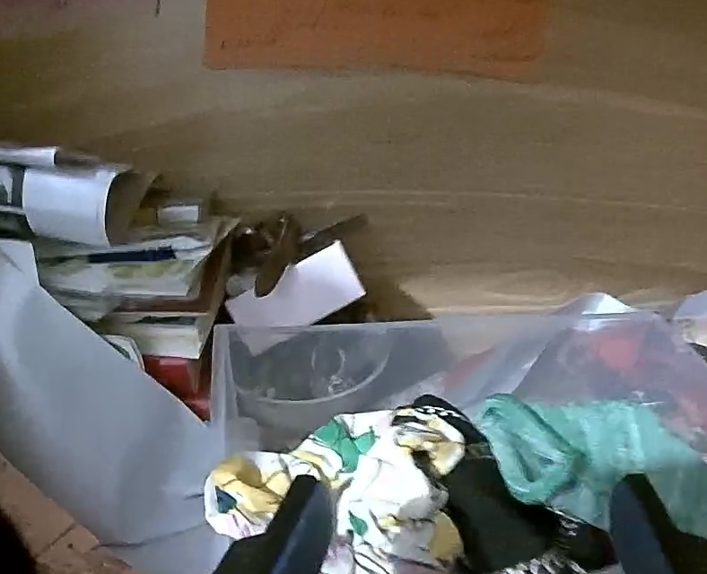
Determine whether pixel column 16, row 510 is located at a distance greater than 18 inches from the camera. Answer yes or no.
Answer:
no
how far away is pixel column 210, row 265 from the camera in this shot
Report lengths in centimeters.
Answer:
About 28.4 centimeters.
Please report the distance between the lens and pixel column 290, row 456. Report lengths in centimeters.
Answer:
About 18.9 centimeters from the camera.
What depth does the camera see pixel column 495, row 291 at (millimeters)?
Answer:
Pixel column 495, row 291 sits about 393 millimeters away.
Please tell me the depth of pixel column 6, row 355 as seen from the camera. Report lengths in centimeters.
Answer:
Pixel column 6, row 355 sits about 20.5 centimeters away.
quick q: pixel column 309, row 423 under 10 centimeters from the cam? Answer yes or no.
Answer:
no
